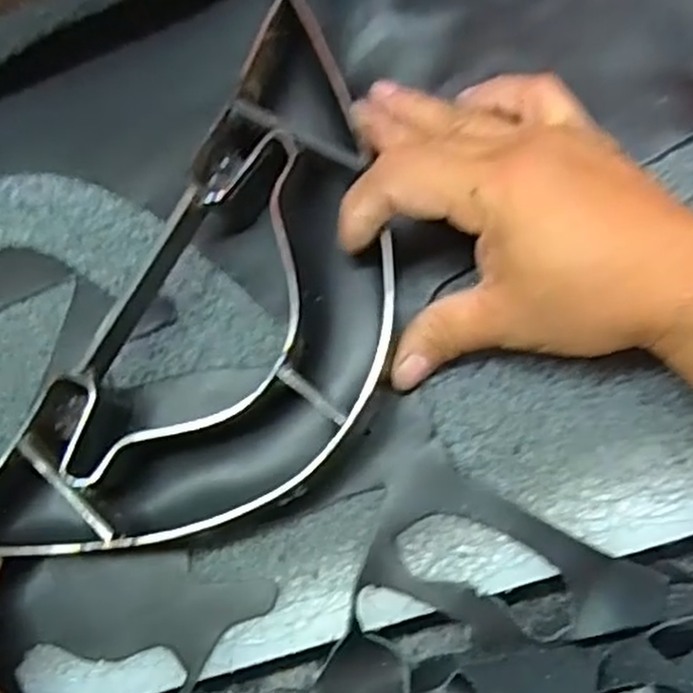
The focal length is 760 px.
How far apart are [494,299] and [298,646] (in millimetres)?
161

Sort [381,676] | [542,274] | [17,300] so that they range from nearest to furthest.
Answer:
[542,274] → [381,676] → [17,300]

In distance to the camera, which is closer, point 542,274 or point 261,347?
point 542,274

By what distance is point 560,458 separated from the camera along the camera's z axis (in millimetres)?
298

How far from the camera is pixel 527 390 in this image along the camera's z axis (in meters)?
0.308

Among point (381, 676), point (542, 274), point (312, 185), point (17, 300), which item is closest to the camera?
point (542, 274)

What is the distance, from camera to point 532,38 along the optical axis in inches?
13.46

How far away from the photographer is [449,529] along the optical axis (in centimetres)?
30.1

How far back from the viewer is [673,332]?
25.3cm

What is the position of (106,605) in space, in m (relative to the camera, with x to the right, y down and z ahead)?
(-0.104, 0.113, 0.322)

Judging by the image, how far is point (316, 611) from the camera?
0.992ft

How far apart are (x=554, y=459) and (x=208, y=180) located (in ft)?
0.606

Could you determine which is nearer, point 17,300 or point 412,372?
point 412,372

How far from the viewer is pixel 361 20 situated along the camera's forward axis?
35.3cm

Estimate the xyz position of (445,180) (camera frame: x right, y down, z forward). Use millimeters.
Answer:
(35, -55, 269)

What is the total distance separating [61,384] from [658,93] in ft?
0.894

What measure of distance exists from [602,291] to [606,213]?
2.5 centimetres

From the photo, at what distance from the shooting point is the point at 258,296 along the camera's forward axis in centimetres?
34.2

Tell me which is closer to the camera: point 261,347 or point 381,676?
point 381,676

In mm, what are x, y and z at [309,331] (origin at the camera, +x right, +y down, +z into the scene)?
(-15, -5, 321)

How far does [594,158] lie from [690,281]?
5.4 centimetres

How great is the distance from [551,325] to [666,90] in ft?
0.412

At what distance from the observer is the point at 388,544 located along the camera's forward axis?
30.2cm
